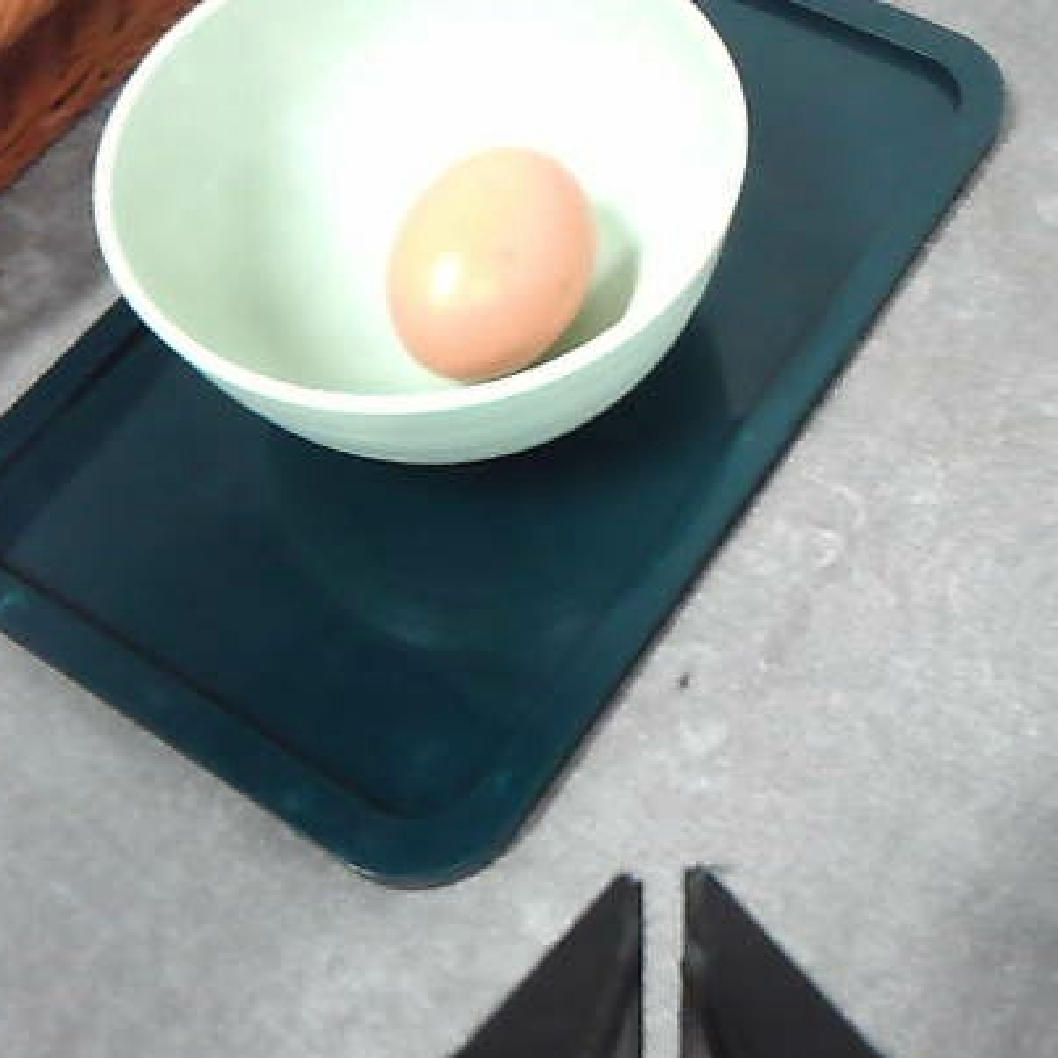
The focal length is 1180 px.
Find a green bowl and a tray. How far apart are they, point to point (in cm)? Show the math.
Green bowl: at (300, 263), depth ≈ 29.0 cm
Tray: at (458, 634), depth ≈ 26.5 cm
Gap across the image ≈ 9.9 cm
Depth gap = 29.0 - 26.5 = 2.5 cm
Straight-line distance = sqrt(gap across the image^2 + depth gap^2) = sqrt(9.9^2 + 2.5^2) = 10.2 cm
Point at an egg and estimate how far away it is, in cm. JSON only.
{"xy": [494, 258], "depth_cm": 25.4}
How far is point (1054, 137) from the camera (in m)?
0.32
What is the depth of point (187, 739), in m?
0.25
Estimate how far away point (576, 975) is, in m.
0.10
